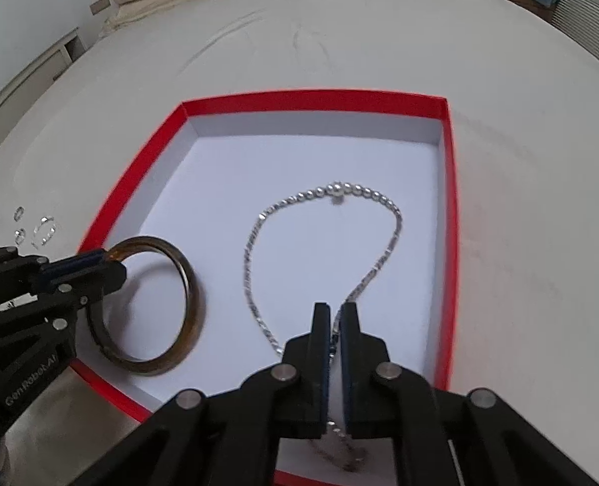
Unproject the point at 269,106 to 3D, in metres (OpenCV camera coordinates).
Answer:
(-0.023, -0.095, 0.200)

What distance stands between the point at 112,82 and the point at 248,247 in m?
0.531

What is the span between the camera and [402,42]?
30.8 cm

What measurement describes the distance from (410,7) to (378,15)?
94mm

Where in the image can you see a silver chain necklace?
(322, 193)

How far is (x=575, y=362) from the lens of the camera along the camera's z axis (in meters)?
0.099

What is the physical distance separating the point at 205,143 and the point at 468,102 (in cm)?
22.9

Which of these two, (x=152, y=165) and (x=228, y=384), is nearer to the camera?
(x=228, y=384)

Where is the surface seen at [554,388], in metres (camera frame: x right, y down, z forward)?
(0.119, 0.073, 0.097)

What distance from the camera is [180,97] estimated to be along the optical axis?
0.315 metres

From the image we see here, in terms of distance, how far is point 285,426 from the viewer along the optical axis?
0.223 feet

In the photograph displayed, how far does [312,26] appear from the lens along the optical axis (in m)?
0.380

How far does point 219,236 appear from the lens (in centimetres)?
18.1

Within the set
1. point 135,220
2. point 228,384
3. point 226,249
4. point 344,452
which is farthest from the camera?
point 135,220

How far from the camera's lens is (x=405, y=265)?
147mm

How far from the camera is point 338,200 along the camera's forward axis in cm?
17.7

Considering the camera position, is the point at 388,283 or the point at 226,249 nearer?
the point at 388,283

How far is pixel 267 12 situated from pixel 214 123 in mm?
451
